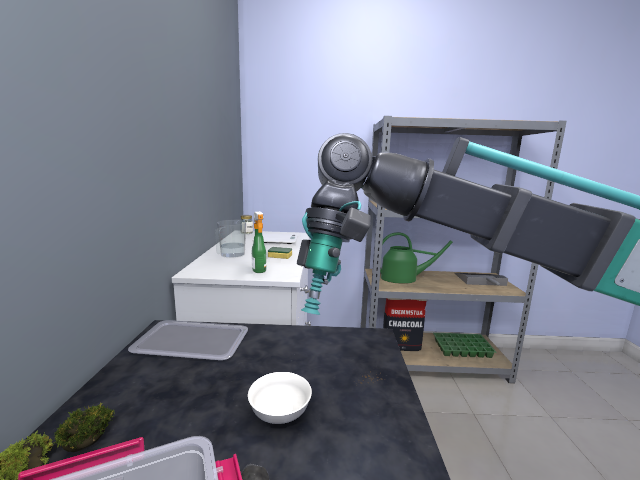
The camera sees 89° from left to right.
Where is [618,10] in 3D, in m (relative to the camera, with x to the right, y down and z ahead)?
(1.701, -1.308, 1.851)

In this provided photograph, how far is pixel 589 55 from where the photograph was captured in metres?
1.907

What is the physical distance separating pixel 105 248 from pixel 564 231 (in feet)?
3.046

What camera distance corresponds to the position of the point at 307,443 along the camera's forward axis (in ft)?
1.976

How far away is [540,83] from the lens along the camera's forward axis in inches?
76.69

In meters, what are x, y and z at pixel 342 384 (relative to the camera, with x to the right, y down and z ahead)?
(0.053, 0.340, 0.765)

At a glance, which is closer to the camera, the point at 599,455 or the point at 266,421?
the point at 266,421

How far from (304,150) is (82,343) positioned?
1612 mm

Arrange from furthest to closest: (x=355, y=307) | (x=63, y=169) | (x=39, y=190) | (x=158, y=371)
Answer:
(x=355, y=307)
(x=158, y=371)
(x=63, y=169)
(x=39, y=190)

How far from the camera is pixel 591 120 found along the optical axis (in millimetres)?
1991

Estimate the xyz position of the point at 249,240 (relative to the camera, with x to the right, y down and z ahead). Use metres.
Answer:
(-0.365, 0.003, 1.682)

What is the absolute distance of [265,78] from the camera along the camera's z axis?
1973 millimetres

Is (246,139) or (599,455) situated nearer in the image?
(599,455)

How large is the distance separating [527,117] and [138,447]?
7.898 feet

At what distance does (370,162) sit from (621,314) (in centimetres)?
285.9

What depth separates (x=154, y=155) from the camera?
102.8cm

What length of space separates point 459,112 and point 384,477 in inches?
79.38

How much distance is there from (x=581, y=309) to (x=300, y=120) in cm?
232.8

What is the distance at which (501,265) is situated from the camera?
7.279ft

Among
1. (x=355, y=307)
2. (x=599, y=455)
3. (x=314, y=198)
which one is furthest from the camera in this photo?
(x=355, y=307)

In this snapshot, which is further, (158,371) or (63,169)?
(158,371)

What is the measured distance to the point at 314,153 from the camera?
2.070 metres

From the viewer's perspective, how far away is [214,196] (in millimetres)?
1595
